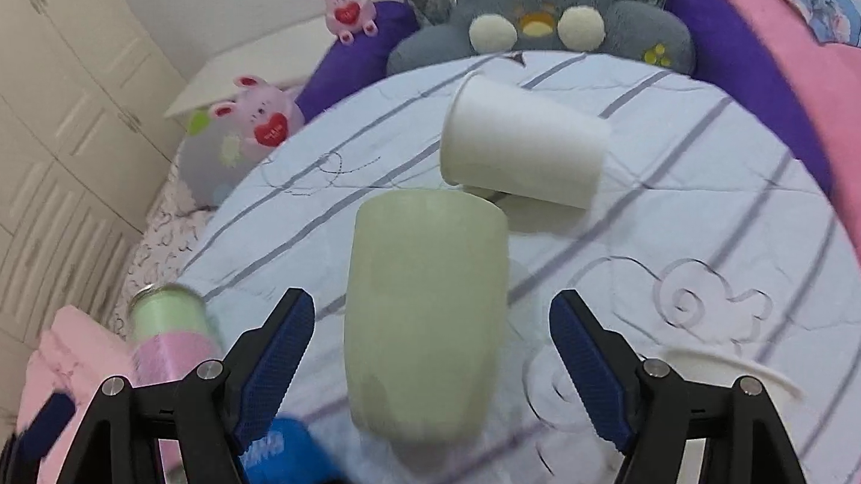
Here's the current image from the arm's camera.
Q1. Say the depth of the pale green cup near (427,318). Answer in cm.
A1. Estimated at 13.6 cm.

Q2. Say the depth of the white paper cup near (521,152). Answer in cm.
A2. Estimated at 18.7 cm.

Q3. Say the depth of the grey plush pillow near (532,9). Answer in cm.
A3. Estimated at 63.6 cm.

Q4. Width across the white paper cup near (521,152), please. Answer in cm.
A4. It measures about 5.9 cm.

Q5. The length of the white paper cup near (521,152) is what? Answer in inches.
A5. About 3.4 in.

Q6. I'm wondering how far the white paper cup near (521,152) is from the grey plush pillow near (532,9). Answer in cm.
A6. Best guess: 58.5 cm.

